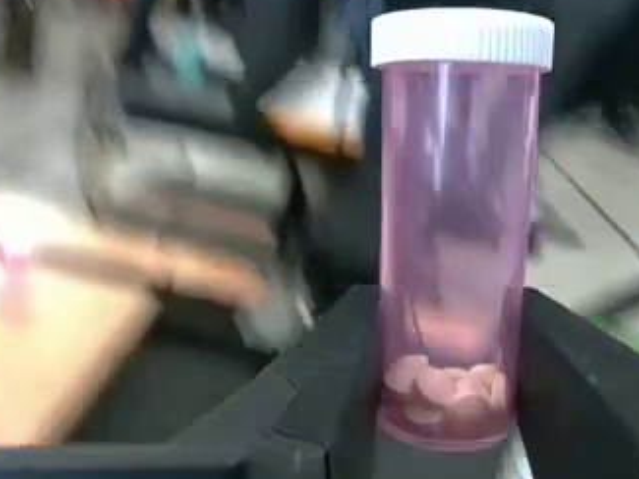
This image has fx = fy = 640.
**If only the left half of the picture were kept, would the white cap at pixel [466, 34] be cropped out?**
Yes.

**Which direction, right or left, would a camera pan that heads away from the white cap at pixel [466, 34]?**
Left.

